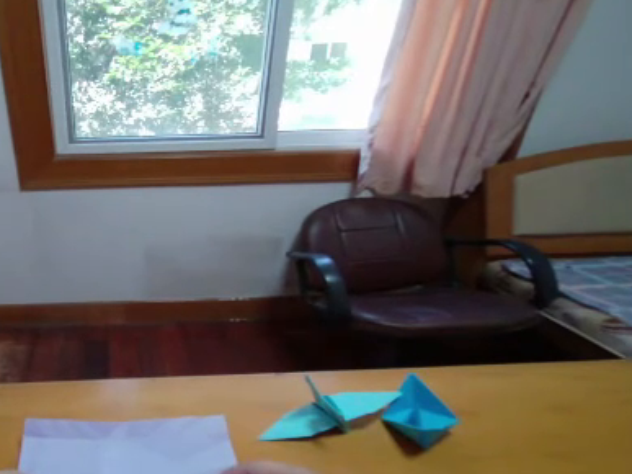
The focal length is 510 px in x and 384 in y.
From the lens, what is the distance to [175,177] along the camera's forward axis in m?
1.72

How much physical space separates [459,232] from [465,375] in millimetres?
1268

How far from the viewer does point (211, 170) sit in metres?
1.76

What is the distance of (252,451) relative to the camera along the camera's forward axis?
496mm

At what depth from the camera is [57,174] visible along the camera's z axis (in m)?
1.56

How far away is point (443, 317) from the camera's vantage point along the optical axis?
1554 mm

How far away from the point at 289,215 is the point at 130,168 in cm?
65.6

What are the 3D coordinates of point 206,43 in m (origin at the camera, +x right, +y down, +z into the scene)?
(-1.227, -2.949, 6.021)

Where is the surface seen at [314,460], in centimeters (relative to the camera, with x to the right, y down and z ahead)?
(0.0, 28.5, 50.9)

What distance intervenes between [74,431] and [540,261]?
4.754 feet

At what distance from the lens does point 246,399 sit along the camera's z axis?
0.57 metres

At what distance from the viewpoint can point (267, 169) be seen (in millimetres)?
1816

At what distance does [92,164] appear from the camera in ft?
5.21

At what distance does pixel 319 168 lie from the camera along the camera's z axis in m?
1.87

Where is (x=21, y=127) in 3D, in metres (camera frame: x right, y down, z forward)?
(-0.896, -0.479, 1.448)

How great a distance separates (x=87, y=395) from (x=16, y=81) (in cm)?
139.2
